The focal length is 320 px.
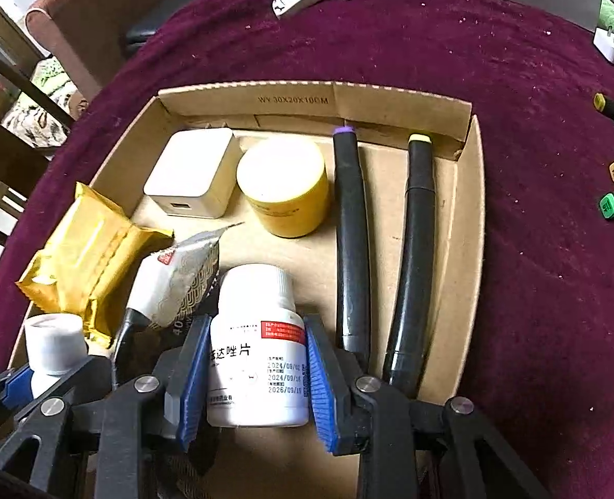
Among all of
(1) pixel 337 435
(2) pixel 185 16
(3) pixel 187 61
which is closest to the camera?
(1) pixel 337 435

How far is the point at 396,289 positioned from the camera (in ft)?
0.443

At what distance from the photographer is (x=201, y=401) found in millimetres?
84

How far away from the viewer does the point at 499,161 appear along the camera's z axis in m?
0.155

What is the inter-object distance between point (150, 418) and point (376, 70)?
0.237 m

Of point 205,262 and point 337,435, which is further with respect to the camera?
point 205,262

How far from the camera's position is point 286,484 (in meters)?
0.109

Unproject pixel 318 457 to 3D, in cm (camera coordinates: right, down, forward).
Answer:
(0.8, 8.6, 11.2)

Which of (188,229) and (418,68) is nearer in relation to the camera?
(188,229)

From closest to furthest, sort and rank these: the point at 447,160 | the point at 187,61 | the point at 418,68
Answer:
the point at 447,160
the point at 418,68
the point at 187,61

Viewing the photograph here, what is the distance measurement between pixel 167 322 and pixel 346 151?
114 mm

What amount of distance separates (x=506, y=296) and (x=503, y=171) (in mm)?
71

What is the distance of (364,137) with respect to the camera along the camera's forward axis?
169 millimetres

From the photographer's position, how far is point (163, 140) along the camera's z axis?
19.7 cm

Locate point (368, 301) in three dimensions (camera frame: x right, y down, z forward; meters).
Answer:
(0.025, 0.021, 0.125)

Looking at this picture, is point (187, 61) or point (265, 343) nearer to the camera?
point (265, 343)

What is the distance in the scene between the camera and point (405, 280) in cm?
12.7

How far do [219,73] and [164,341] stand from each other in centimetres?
22.9

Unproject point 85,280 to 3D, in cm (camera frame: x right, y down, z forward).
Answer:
(-11.2, 1.7, 13.5)

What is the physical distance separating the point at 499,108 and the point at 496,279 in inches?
4.66

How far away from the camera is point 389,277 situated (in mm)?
138

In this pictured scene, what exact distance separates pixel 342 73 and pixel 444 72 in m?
0.076

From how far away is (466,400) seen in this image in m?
0.073
